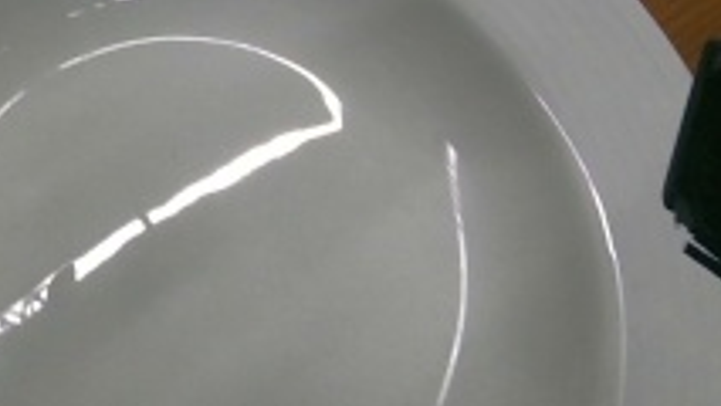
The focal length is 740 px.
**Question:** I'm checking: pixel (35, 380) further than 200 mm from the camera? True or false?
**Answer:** False

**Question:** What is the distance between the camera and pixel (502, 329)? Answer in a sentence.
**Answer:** Its depth is about 158 mm.

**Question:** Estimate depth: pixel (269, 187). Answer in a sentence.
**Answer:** I'd estimate 157 mm.

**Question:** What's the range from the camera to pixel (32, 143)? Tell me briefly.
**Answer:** 144 mm from the camera.

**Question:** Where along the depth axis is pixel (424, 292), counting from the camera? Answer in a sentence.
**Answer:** I'd estimate 161 mm.

